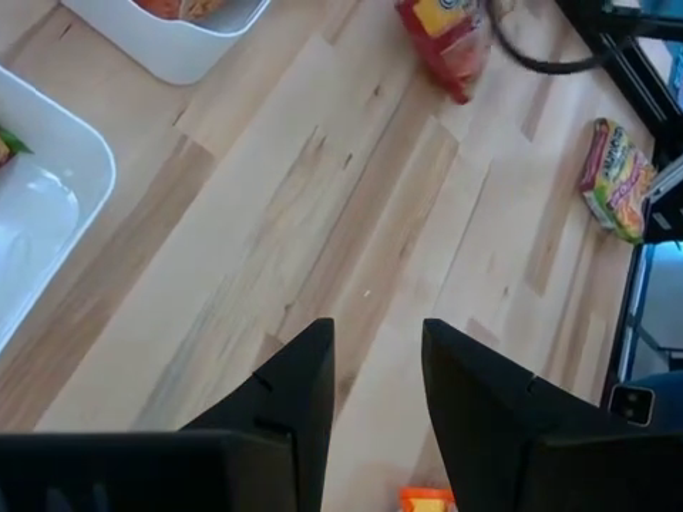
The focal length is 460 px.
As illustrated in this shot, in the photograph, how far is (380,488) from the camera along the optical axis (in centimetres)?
35.5

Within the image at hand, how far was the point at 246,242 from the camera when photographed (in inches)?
12.82

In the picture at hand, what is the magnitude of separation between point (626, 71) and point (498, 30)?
25.4cm

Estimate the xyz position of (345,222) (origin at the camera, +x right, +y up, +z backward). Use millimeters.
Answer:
(3, 27, -373)

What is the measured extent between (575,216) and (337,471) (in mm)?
414

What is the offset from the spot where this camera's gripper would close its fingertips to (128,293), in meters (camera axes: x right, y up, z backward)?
(-0.139, -0.003, -0.170)

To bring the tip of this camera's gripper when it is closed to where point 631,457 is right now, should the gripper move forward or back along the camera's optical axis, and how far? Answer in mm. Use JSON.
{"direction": "back", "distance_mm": 68}

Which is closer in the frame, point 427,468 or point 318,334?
point 318,334

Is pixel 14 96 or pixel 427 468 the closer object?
pixel 14 96

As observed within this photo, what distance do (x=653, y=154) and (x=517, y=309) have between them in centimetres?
42.2

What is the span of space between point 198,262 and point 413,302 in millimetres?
187

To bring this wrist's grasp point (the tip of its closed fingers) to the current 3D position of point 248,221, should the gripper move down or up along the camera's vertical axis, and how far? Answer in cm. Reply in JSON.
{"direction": "up", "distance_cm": 4.5}

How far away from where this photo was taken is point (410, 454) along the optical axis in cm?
37.5

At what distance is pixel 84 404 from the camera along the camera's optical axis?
0.258 meters

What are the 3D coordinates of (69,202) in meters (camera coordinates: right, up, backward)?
(-0.159, 0.031, -0.265)

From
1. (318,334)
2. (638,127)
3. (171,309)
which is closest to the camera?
(318,334)

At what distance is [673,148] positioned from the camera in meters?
0.694

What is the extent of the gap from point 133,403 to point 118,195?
0.127 metres

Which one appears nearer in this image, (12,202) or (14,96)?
(14,96)

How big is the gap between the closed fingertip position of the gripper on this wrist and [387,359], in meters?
0.276

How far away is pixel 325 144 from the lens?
37.3cm

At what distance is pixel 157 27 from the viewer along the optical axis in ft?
0.829

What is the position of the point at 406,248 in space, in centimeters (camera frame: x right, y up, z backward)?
(5.6, 0.7, -40.5)

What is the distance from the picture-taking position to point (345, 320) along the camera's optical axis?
36.0 centimetres

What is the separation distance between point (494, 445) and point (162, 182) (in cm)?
28.0

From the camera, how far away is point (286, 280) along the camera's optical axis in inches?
13.31

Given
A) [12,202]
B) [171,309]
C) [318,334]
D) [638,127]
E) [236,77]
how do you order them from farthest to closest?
[638,127], [236,77], [171,309], [12,202], [318,334]
